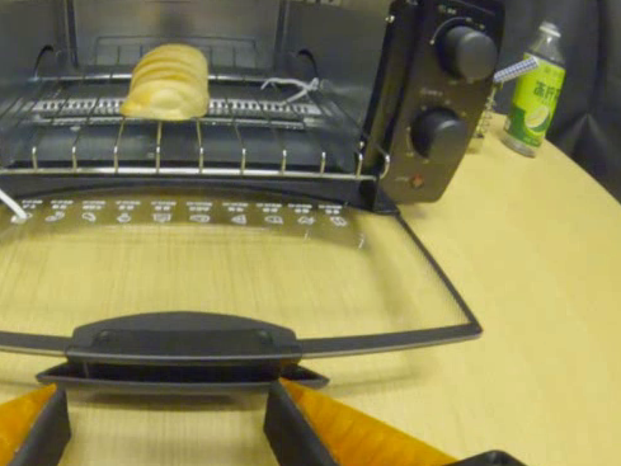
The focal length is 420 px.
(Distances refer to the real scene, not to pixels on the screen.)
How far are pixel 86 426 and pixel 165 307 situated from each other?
7.8 cm

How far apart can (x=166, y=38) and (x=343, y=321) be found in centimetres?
33.8

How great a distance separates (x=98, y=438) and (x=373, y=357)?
13.3 cm

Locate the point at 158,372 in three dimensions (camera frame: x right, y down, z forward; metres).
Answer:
(-0.049, 0.055, 0.127)

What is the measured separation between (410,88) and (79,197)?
22.6cm

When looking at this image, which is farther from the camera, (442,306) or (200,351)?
(442,306)

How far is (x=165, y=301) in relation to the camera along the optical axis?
194 millimetres

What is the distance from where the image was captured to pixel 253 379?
0.142m

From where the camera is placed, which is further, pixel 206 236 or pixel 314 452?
pixel 206 236

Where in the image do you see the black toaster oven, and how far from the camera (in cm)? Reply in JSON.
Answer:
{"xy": [422, 78], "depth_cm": 22.0}

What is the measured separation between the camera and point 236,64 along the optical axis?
1.259 feet

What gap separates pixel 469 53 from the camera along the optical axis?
203mm

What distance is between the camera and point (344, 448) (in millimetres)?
102

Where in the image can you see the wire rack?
(186, 133)

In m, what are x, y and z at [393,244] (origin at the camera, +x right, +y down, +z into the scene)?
(0.057, 0.008, 0.278)

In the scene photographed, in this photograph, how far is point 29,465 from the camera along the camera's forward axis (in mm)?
74

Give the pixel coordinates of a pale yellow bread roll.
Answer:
[166,81]

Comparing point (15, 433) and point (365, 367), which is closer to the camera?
point (15, 433)

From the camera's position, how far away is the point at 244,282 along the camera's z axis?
0.716 ft

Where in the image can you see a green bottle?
(532, 97)

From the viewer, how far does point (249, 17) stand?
0.352 meters
